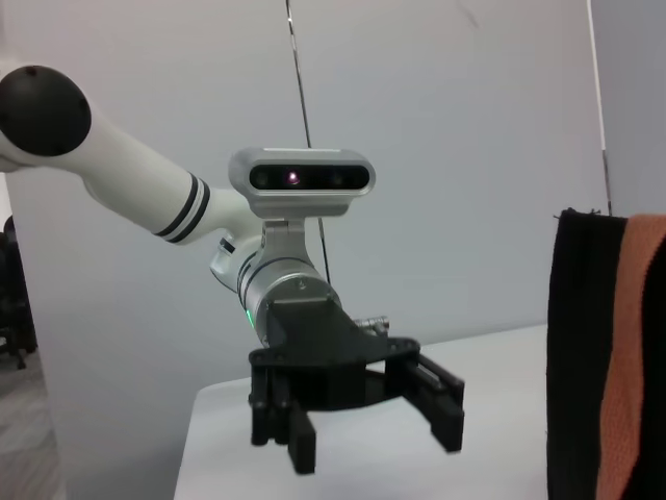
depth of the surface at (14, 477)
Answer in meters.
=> ~2.081 m
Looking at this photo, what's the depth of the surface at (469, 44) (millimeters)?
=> ~851 mm
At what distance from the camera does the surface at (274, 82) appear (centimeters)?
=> ~82.0 cm
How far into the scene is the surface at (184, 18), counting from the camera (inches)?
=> ~31.4 in
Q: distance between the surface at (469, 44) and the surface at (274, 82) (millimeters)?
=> ~268 mm
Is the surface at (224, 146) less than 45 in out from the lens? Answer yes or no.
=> yes
